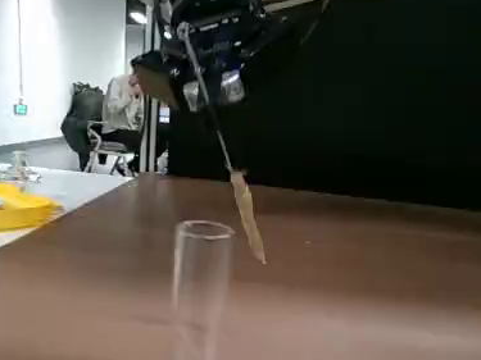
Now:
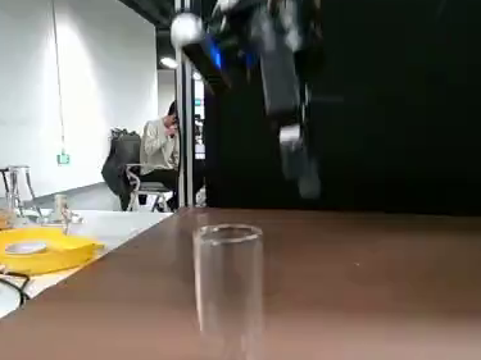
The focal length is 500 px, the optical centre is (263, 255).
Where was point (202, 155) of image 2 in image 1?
[166, 119]
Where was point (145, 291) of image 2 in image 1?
[101, 255]
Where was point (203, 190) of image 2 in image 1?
[165, 155]
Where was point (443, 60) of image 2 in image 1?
[408, 51]
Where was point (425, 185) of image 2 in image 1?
[381, 171]
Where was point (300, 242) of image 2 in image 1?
[256, 218]
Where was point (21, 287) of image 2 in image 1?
out of view
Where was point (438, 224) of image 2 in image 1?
[389, 210]
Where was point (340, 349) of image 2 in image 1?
[282, 322]
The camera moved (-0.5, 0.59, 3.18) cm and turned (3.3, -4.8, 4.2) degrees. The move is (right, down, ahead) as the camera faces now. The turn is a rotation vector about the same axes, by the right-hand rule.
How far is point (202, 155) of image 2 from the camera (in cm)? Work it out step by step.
Match in image 1: (166, 119)
Lens distortion: small
With the camera's turn undone = (166, 119) rotated by (-3.3, 4.8, -4.2) degrees = (201, 157)
Parallax in y = 157 - 155 = 2 px, too small to triangulate
Depth ≈ 134.3 cm
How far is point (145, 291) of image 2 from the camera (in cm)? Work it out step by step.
Match in image 1: (101, 255)
Lens distortion: small
With the camera's turn undone = (101, 255) rotated by (-3.3, 4.8, -4.2) degrees = (147, 294)
Parallax in y = 294 - 291 = 3 px, too small to triangulate
Depth ≈ 64.7 cm
